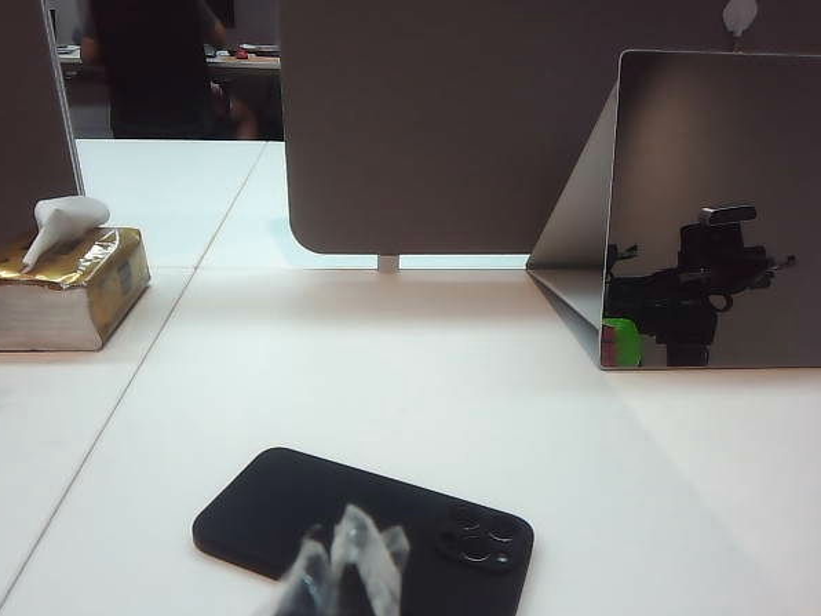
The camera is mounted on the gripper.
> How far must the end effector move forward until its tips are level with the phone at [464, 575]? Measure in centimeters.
13.5 cm.
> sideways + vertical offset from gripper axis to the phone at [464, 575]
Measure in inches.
1.6 in to the right and 6.3 in down.
